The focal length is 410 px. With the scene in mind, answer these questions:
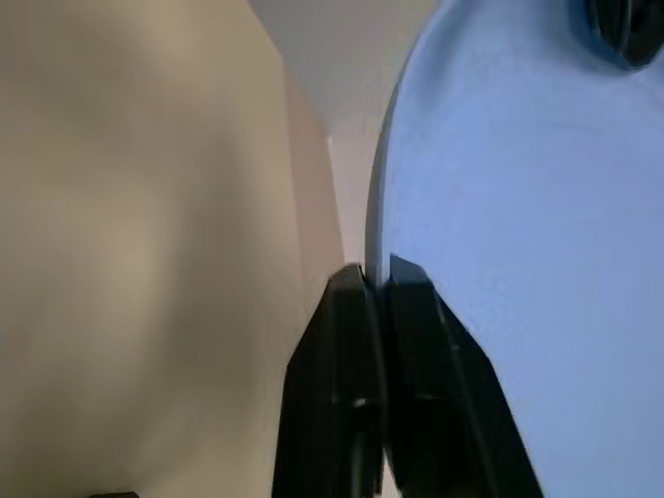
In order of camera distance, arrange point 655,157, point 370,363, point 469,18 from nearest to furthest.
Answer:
point 370,363, point 469,18, point 655,157

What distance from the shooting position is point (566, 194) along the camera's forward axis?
135 millimetres

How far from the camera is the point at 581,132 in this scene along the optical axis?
14.4 cm

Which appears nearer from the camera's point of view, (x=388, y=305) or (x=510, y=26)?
(x=388, y=305)

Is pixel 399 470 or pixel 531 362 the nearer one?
pixel 399 470

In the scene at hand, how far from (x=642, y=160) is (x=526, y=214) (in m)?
0.067

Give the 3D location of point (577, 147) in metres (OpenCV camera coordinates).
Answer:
(0.088, -0.035, 0.142)

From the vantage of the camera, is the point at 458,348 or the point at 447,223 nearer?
the point at 458,348

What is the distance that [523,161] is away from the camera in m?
0.131

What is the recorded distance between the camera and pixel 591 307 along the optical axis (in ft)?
0.412

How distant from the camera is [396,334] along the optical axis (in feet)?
0.223

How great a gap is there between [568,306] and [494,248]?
0.030 metres

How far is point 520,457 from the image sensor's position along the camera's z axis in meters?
0.055

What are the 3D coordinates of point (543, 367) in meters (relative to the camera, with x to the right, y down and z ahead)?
(0.061, 0.034, 0.115)

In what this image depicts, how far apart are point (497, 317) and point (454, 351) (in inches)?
2.19

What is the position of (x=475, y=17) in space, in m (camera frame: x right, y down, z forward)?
(0.042, -0.065, 0.114)

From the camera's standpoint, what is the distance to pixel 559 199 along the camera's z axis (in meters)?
0.133

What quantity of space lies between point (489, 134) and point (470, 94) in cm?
1.4

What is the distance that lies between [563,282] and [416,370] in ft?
0.283

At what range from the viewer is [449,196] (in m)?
0.116

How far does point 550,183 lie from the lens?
134mm

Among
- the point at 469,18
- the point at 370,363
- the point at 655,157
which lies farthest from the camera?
the point at 655,157
